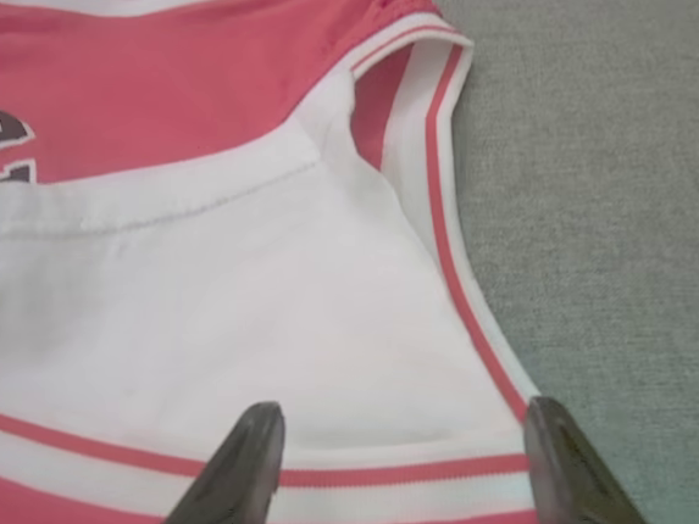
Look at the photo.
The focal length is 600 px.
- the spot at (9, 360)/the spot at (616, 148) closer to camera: The spot at (9, 360)
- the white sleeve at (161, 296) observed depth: 16.8 cm
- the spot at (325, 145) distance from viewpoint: 19.1 cm
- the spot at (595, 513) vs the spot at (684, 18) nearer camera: The spot at (595, 513)
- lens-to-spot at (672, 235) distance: 16.5 cm
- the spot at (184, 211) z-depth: 18.5 cm
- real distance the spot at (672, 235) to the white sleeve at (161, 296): 14.2 cm
